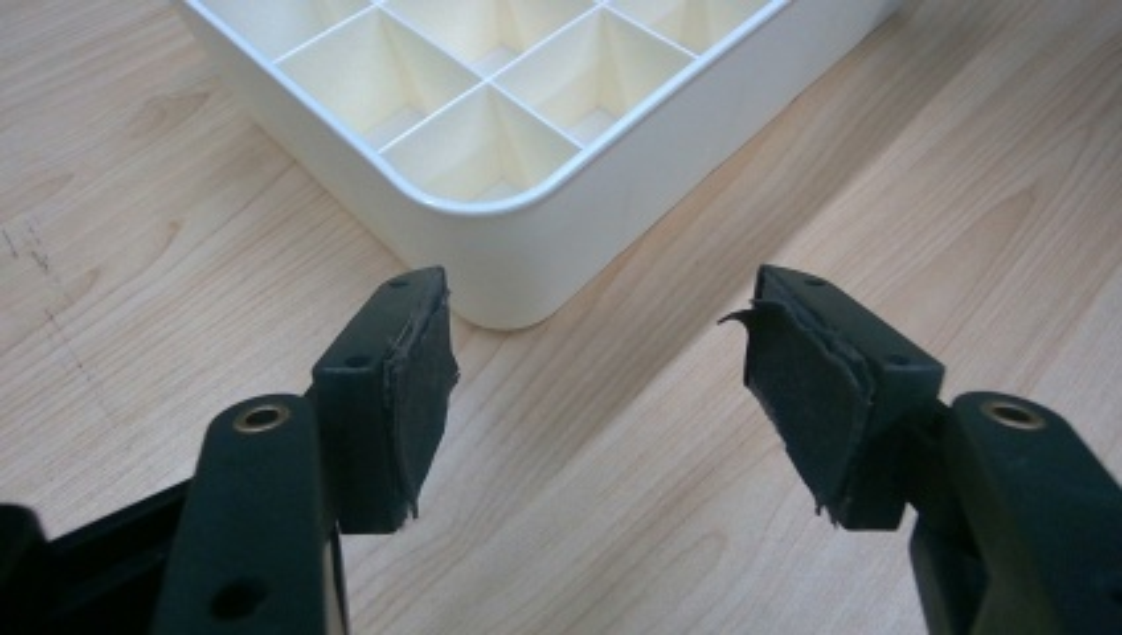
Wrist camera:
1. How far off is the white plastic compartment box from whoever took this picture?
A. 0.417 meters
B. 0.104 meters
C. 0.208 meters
C.
